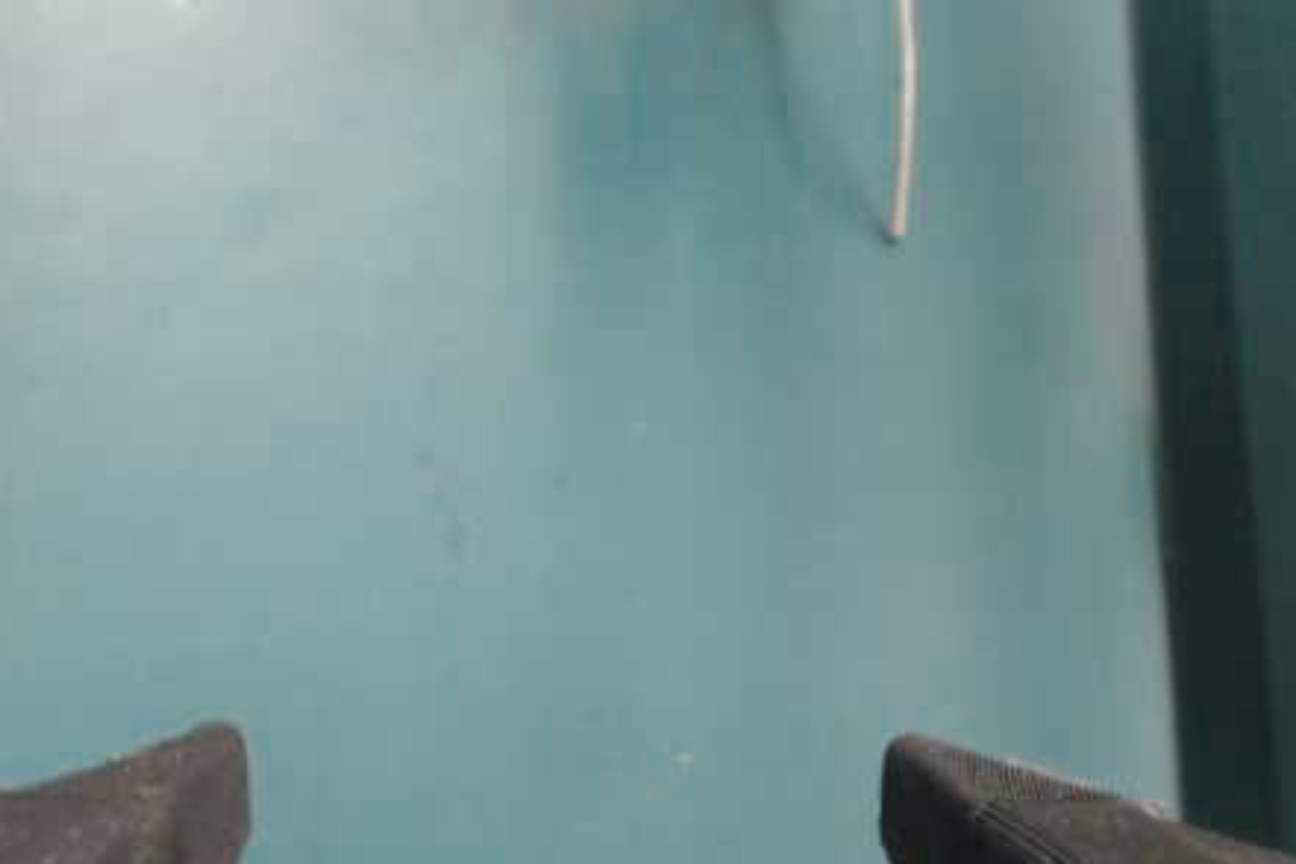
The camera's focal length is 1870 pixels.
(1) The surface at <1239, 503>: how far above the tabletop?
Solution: Relative to the tabletop, the height of the surface at <1239, 503> is 0.0 centimeters.
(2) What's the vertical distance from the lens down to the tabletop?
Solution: The lens's height over the tabletop is 23.8 centimeters.
